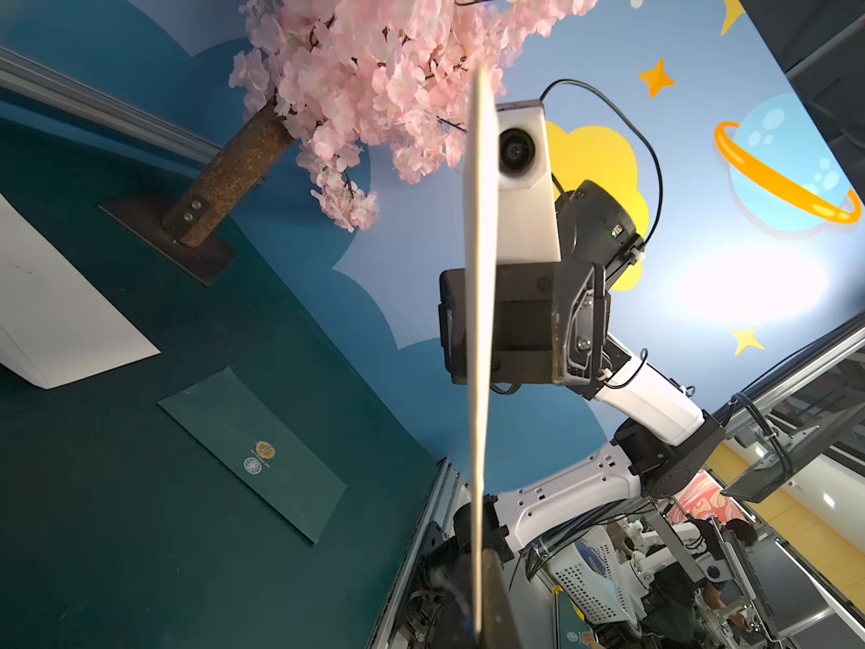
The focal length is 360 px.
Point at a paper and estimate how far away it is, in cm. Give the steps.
Position in the image: (221, 413)
Opposite edges: (193, 385), (331, 513)
Apparent size = √((331 − 193)² + (513 − 385)²) = 188 px
Physical size ≈ 21.4 cm
Depth = focal length × physical size / apparent size = 360 × 21.4 / 188 = 41.0 cm
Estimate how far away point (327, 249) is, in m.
0.727
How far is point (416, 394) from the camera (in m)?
0.785
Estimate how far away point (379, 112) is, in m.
0.400
